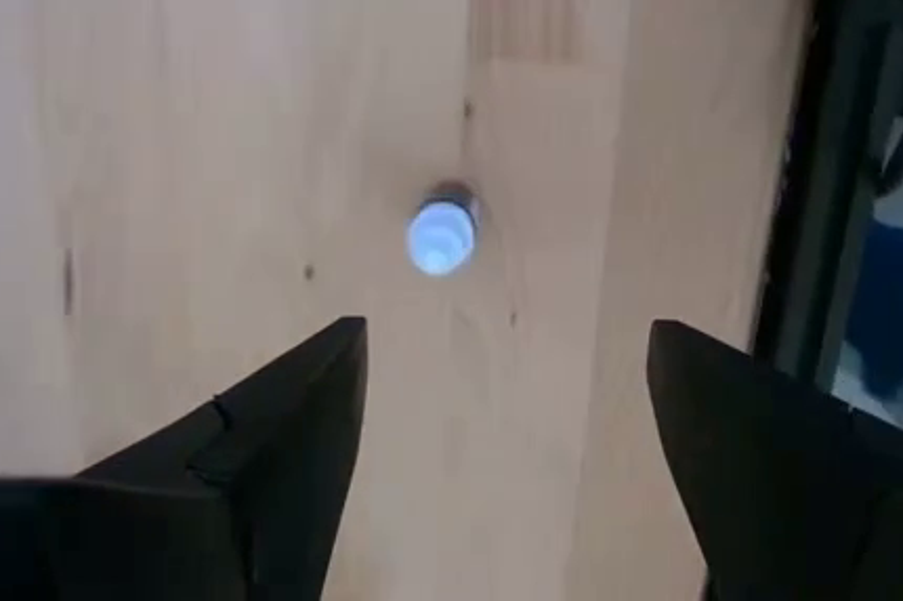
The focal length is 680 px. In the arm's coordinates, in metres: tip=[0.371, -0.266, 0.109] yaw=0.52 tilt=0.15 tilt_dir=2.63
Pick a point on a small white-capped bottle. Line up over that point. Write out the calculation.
Small white-capped bottle: at (437, 238)
Spot straight below the gripper: (503, 215)
Error right in the image ≈ -0.017 m
Error up in the image ≈ 0.002 m
Image right, in the arm's axes = (cos(yaw), sin(yaw)) = (cos(0.52), sin(0.52)) = (0.868, 0.497)
Image up, in the arm's axes = (-sin(yaw), cos(yaw)) = (-0.497, 0.868)
Move = error right × image right + error up × image up = -0.017 × (0.868, 0.497) + 0.002 × (-0.497, 0.868) = (-0.016, -0.007) m
Target = tip + move = (0.371, -0.266) + (-0.016, -0.007) = (0.355, -0.273) m
Length of the move = √((-0.016)² + (-0.007)²) = 0.017 m
Already lined up (within 0.02 m)? 0.017 < 0.02, so yes
